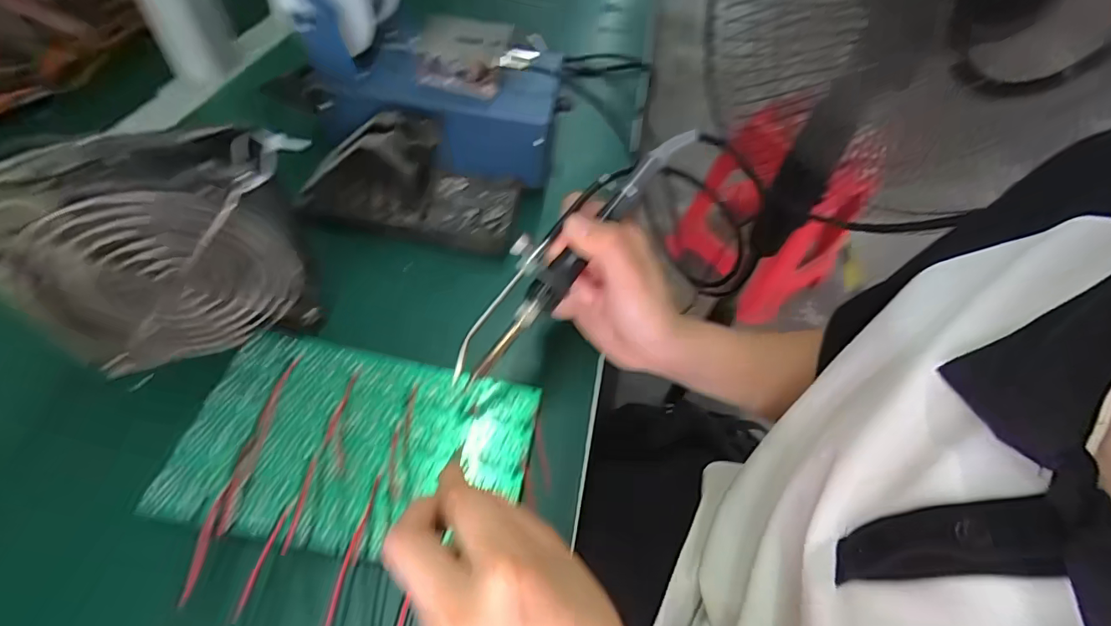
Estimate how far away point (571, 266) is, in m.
0.264
